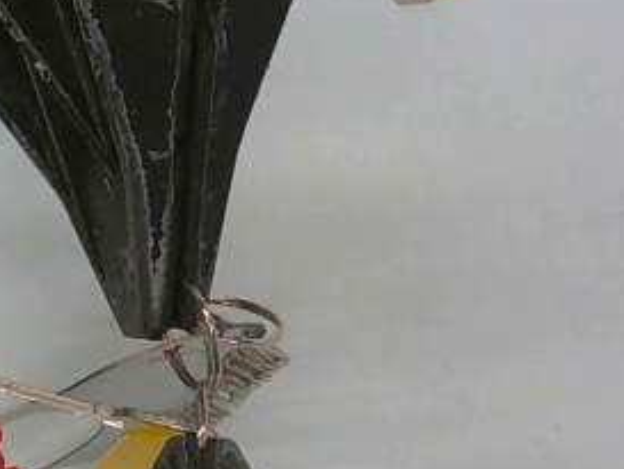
[request] What's the distance from my viewpoint to the spot at (163, 291)?
A: 3.4 in
B: 1.9 in
C: 10.7 in
D: 6.1 in
[reply] D: 6.1 in
[request] How far apart, point to point, are the spot at (131, 37) and the spot at (620, 106)?
A: 15.0 in
B: 9.5 in
C: 23.6 in
[reply] A: 15.0 in
[request] The spot at (136, 46) and the spot at (74, 271): distance?
A: 3.5 in
B: 8.1 in
C: 12.3 in
D: 5.3 in
[reply] B: 8.1 in
[request] Which is farther out, the spot at (620, 106) or the spot at (131, 37)?
A: the spot at (620, 106)
B: the spot at (131, 37)
[reply] A: the spot at (620, 106)
[request] How far does the spot at (211, 72) lie from the point of view of this shot?
A: 5.2 in
B: 7.8 in
C: 3.5 in
D: 11.7 in
[reply] A: 5.2 in
[request] whats closer to the camera the spot at (136, 46) or the spot at (74, 271)
A: the spot at (74, 271)
B: the spot at (136, 46)
[reply] B: the spot at (136, 46)
[request] Estimate the distance from the camera to the spot at (328, 348).
A: 21.6 in
B: 5.3 in
C: 8.5 in
D: 13.5 in
[reply] D: 13.5 in
[request] Estimate the true distance between the spot at (328, 348) and the spot at (211, 72).
A: 8.7 in
B: 16.5 in
[reply] A: 8.7 in
